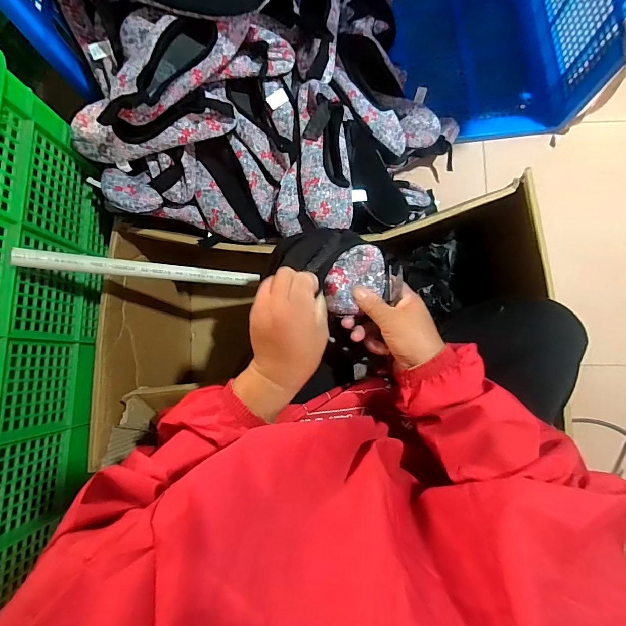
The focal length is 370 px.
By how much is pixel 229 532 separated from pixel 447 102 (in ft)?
3.45

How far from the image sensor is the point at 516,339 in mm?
527

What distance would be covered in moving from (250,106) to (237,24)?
0.396 ft

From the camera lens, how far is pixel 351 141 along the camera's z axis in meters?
0.67

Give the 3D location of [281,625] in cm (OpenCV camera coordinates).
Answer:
(-1.8, 18.6, 22.3)

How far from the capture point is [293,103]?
64.9 cm

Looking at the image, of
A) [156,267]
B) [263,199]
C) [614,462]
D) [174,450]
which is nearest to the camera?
[174,450]

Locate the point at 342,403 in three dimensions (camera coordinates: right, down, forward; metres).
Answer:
(0.036, 0.113, 0.470)

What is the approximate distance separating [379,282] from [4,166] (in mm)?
527

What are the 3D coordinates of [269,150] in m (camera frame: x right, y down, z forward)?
(-0.076, -0.282, 0.651)

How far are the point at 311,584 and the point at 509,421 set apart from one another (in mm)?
230

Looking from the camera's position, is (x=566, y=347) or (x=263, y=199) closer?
(x=566, y=347)

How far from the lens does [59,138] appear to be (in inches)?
23.80

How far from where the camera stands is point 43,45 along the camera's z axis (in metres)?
0.58

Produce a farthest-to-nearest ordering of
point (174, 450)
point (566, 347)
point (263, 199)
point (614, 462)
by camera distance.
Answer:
point (614, 462), point (263, 199), point (566, 347), point (174, 450)

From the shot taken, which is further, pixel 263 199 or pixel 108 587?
pixel 263 199

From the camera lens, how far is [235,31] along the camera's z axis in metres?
0.56

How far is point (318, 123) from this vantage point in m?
0.61

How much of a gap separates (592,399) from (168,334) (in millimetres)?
1333

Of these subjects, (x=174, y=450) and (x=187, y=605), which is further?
(x=174, y=450)

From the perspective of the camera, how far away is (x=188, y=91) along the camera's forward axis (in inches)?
22.00

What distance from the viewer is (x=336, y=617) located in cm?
23.3

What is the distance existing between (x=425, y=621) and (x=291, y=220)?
558 millimetres
